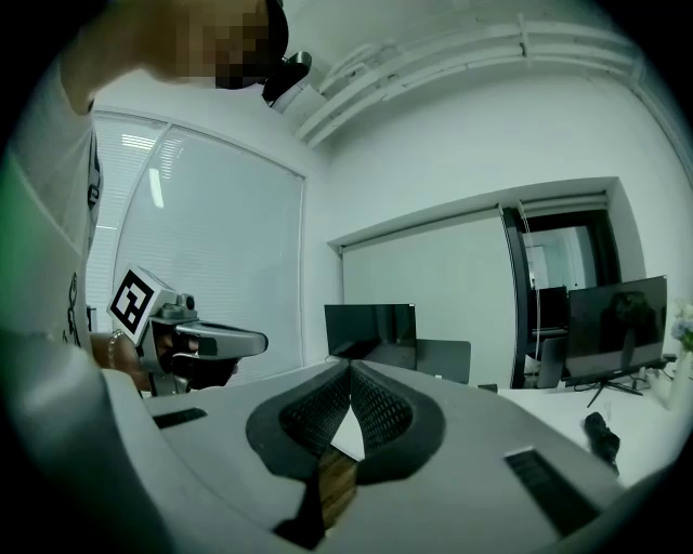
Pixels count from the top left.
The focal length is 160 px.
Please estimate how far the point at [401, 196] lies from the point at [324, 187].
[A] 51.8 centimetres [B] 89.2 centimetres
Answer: B
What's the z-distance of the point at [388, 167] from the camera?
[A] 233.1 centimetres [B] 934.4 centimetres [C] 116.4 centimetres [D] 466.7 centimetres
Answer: C
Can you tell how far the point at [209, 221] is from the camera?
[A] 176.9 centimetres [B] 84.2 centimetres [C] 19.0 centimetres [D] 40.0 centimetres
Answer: B
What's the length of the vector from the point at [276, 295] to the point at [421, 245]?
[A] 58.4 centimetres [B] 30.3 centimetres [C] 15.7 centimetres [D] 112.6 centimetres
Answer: D
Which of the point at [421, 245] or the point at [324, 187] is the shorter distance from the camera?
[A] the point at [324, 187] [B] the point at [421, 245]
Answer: B
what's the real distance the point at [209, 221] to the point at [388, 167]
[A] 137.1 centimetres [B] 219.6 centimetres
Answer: A
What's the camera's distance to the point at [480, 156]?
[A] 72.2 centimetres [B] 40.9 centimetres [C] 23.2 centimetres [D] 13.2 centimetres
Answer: A
